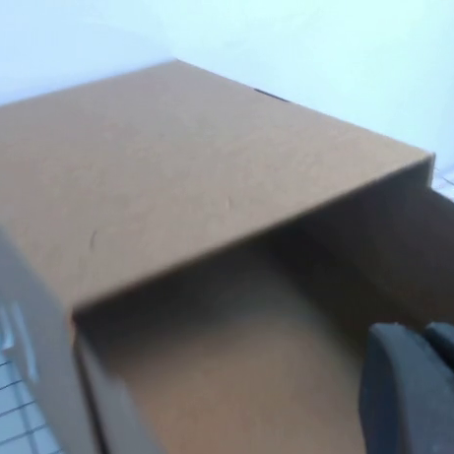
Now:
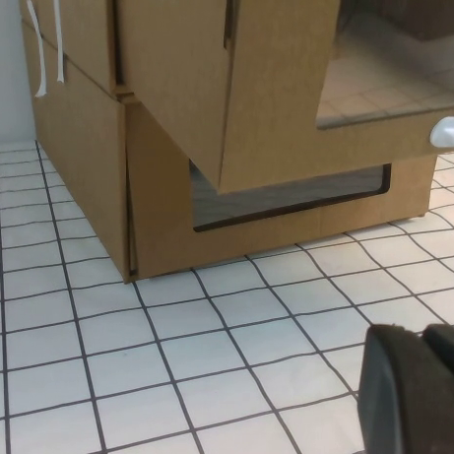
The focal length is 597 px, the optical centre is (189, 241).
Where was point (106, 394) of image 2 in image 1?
out of view
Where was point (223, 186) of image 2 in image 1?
out of view
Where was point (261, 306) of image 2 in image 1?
out of view
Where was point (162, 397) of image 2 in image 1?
out of view
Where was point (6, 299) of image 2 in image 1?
out of view
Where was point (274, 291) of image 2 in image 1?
out of view
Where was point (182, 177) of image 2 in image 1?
out of view
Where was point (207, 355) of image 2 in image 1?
out of view
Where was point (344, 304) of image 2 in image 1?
out of view
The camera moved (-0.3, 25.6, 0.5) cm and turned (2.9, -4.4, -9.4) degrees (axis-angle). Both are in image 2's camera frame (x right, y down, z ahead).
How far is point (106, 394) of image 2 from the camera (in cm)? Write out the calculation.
Same point in image 1: out of view, so can't triangulate
Depth ≈ 34.9 cm
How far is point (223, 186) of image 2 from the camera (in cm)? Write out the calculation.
Same point in image 1: out of view, so can't triangulate
Depth ≈ 26.7 cm
